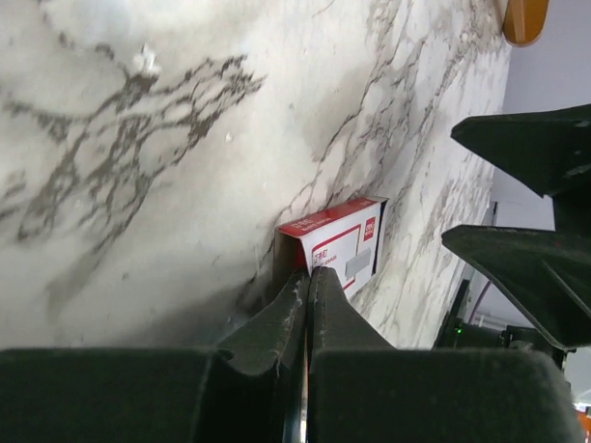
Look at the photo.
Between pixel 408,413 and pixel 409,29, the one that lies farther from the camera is pixel 409,29.
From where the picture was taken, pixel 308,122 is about 14.3 centimeters away.
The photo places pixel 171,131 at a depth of 9.5 centimeters.
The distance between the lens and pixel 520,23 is 39.6 centimeters.
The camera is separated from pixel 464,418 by 3.0 centimeters.
